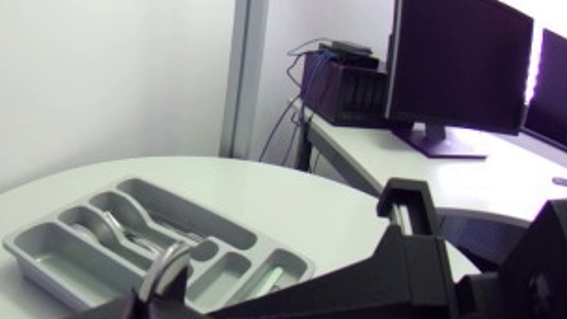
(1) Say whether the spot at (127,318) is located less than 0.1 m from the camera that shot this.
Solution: yes
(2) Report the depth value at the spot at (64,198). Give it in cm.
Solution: I'd estimate 69.0 cm.
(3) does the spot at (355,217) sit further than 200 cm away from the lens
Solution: no
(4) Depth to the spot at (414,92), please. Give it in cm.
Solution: The depth is 121.1 cm.
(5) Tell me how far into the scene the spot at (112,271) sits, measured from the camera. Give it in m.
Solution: About 0.502 m.
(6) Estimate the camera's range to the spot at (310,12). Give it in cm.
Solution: Its depth is about 174.7 cm.
